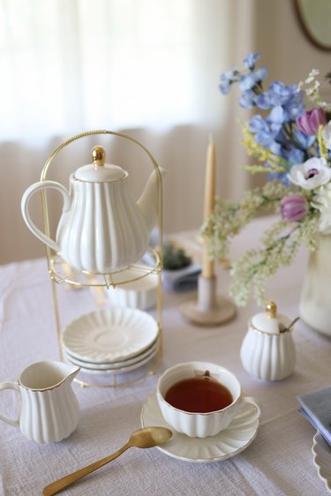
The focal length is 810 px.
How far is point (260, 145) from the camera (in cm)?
123.7
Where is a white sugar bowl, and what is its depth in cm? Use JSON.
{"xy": [269, 345], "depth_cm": 115.4}
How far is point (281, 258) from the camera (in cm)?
121.8
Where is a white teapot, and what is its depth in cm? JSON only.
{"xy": [99, 217], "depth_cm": 110.3}
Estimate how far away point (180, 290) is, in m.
1.452
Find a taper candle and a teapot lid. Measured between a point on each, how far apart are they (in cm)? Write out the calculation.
Taper candle: at (208, 202), depth ≈ 129.3 cm
Teapot lid: at (100, 169), depth ≈ 110.6 cm
Offset across the image ≈ 16.2 cm
Depth offset = 129.3 − 110.6 = 18.7 cm
Straight-line distance = √(offset across the image² + depth offset²) = √(16.2² + 18.7²) = 24.7 cm
